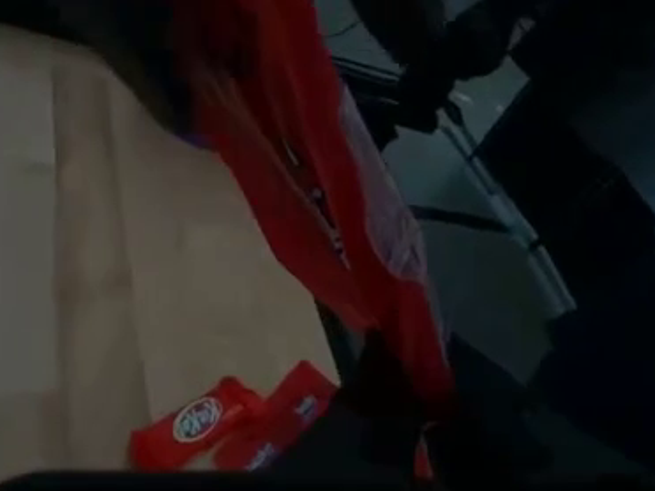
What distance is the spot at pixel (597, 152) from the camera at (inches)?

About 86 in.

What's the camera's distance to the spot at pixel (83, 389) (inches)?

About 14 in.

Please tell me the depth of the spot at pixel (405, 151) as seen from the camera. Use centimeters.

About 260 cm.

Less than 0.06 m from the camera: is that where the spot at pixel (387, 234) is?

No.

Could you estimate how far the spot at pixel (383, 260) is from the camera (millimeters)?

About 88 mm.

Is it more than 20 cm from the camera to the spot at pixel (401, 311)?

No.

